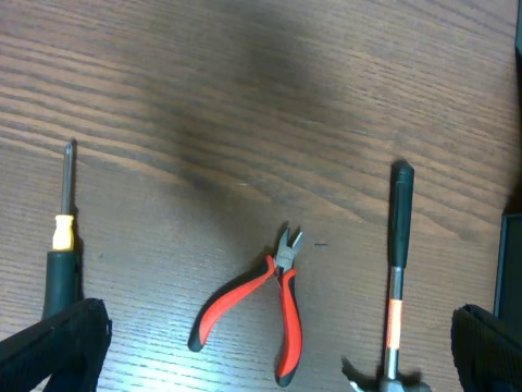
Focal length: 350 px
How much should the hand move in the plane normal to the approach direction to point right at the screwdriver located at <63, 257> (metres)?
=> 0.140 left; 0.062 down
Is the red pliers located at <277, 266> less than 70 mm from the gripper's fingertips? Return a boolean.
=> False
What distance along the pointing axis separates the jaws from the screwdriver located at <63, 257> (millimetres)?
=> 114
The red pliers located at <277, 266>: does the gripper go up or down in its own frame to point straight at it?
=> down
